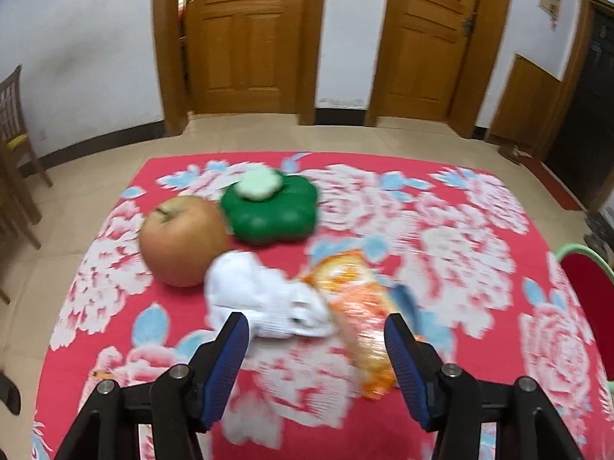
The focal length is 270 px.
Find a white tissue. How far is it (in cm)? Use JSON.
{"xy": [279, 307], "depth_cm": 15.8}
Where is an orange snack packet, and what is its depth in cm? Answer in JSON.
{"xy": [361, 305], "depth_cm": 17.2}
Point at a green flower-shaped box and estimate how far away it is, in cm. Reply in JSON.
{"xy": [287, 215], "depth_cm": 22.8}
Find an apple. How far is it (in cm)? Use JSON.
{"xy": [183, 235], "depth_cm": 16.2}
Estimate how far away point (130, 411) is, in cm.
5.7
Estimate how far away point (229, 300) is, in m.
0.16
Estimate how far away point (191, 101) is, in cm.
165.7
